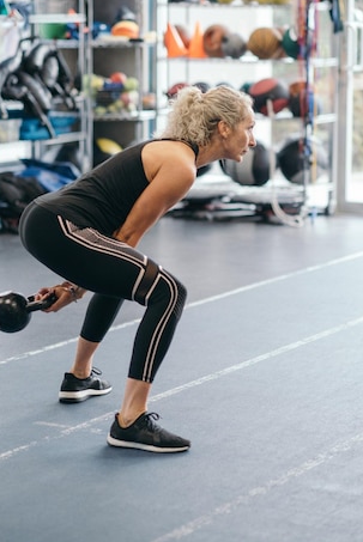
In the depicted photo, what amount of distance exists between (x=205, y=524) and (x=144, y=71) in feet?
23.3

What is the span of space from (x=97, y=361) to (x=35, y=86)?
12.3 ft

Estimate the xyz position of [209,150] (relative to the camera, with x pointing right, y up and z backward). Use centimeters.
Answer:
(10, 43, -440)

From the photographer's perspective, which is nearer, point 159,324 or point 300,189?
point 159,324

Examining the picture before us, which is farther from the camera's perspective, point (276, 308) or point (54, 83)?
point (54, 83)

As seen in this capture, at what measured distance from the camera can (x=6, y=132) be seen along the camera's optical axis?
9.97 metres

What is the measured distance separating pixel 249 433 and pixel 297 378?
0.80 metres

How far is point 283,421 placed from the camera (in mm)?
4708

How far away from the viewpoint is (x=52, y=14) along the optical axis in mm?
9560

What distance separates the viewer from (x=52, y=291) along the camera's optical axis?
173 inches

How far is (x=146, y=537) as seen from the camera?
3.60 metres

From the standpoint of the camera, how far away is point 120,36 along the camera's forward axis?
31.6ft

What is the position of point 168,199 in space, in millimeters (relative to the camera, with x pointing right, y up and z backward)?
(-45, 245, -4255)

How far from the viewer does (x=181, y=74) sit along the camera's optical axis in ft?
35.2

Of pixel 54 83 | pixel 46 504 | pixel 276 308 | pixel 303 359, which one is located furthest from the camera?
pixel 54 83

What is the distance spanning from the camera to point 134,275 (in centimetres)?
425

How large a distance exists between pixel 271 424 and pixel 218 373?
75 cm

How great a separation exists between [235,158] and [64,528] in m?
1.49

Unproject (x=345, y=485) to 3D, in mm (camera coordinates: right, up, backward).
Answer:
(527, -689, -4035)

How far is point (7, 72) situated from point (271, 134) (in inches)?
100

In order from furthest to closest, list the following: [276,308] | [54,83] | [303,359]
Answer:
[54,83], [276,308], [303,359]

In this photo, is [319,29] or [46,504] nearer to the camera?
[46,504]

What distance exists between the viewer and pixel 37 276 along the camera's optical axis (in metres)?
7.48
